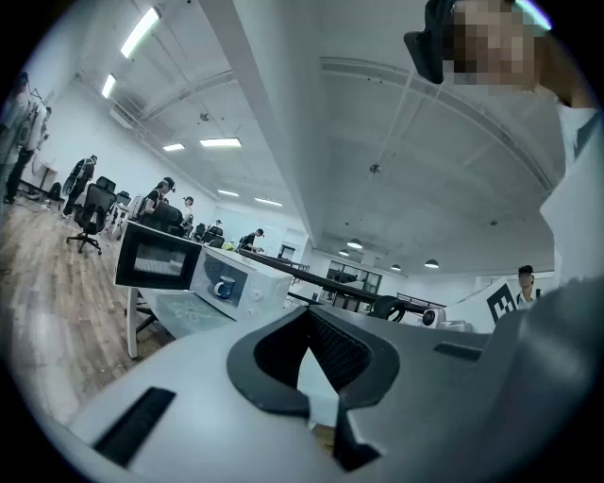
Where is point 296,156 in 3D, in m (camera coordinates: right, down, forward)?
(-0.102, -1.098, 1.779)

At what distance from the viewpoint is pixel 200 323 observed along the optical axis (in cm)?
41.4

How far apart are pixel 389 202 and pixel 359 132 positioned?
1769 mm

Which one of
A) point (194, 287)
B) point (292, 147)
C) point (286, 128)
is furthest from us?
point (292, 147)

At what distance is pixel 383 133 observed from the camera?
1692mm

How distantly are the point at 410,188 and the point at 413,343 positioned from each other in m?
3.221

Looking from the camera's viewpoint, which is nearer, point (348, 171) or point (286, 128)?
point (286, 128)

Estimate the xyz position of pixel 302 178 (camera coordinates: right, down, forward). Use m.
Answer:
(-0.031, -0.962, 2.251)

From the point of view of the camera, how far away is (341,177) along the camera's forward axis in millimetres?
2901

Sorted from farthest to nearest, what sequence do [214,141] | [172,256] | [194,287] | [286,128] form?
1. [214,141]
2. [286,128]
3. [194,287]
4. [172,256]

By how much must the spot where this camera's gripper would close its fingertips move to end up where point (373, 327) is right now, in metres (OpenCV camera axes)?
(0.031, -0.002, -0.042)

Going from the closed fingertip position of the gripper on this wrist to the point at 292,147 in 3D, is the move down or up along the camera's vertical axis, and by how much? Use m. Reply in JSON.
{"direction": "up", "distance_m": 1.163}

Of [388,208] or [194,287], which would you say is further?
[388,208]

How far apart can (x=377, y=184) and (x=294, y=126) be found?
6.687 feet

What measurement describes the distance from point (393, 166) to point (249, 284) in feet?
9.163

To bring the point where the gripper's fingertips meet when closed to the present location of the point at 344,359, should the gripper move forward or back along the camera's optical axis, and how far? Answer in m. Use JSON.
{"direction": "back", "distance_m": 0.044}

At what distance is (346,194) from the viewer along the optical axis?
3291mm

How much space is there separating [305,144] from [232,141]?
176.8 cm

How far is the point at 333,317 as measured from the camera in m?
0.084

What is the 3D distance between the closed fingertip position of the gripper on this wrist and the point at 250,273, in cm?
49.0

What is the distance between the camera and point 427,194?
7.392ft

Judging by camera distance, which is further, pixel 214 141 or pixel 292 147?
pixel 214 141

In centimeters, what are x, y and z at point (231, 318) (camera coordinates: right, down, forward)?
(-31.8, 35.8, 53.5)

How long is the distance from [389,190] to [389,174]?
0.428 m

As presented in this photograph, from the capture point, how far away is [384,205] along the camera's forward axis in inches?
121.01

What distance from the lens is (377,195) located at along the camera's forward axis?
115.75 inches

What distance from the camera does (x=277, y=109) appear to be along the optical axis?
108.0 centimetres
